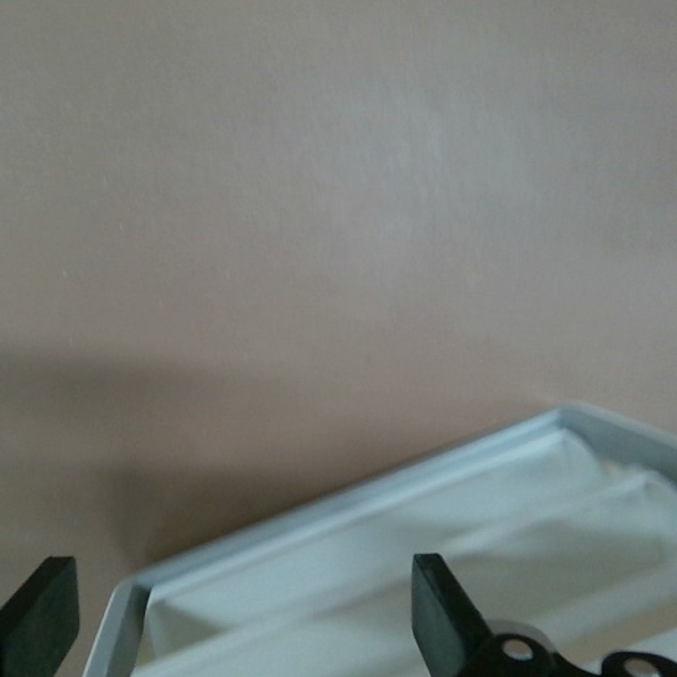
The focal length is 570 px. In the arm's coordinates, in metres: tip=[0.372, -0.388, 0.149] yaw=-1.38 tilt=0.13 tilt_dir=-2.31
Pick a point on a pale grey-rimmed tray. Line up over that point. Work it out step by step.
Pale grey-rimmed tray: pixel (396, 500)
Where the gripper would land: (242, 408)
Error right in the image ≈ 0.084 m
Error up in the image ≈ -0.051 m
Image right, in the arm's axes = (cos(yaw), sin(yaw)) = (cos(-1.38), sin(-1.38)) = (0.190, -0.982)
Image up, in the arm's axes = (-sin(yaw), cos(yaw)) = (0.982, 0.190)
Move = error right · image right + error up · image up = 0.084 · (0.190, -0.982) + (-0.051) · (0.982, 0.190) = (-0.034, -0.092) m
Goal = tip + move = (0.372, -0.388) + (-0.034, -0.092) = (0.338, -0.480) m
Length of the move = √((-0.034)² + (-0.092)²) = 0.098 m
Already lined up (within 0.02 m)? 0.098 ≥ 0.02, so no
